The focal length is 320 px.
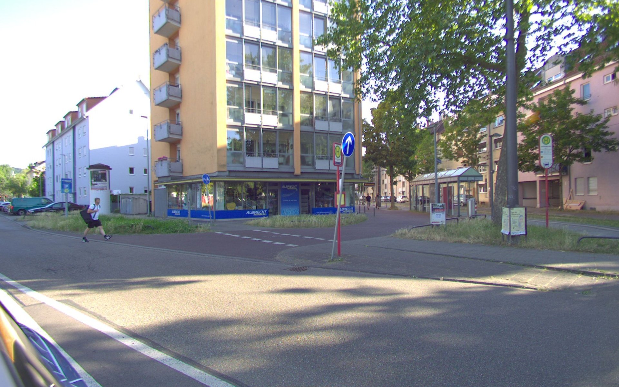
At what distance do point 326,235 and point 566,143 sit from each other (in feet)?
77.3

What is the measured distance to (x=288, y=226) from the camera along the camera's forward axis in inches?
665

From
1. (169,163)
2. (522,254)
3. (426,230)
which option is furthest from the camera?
(169,163)

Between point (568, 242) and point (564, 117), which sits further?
point (564, 117)

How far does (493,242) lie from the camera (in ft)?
34.7

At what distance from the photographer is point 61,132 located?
56.2m

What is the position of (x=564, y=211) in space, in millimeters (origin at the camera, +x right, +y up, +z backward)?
(22205, -1555, -27461)

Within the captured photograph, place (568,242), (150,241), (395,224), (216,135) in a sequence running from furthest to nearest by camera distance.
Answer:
(216,135) > (395,224) > (150,241) > (568,242)

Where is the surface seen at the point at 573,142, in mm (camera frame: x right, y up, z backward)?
(20975, 3796, -25116)

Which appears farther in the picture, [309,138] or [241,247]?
[309,138]

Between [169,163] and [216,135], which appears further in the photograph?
[169,163]

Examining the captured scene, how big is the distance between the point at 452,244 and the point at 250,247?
6829 mm

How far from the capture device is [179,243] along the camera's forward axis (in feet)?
39.8

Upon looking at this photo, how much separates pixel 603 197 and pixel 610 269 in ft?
92.1

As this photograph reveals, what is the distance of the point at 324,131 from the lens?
75.5 feet

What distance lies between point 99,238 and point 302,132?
13.8 meters

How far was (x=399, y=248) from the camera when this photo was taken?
10.1 metres

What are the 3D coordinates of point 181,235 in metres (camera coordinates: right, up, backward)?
(-5.42, -1.86, -14.19)

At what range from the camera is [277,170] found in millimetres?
21425

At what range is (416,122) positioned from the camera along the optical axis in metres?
15.4

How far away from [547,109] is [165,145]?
32753mm

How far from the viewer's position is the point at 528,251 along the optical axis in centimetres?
937

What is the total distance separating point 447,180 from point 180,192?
62.4 feet
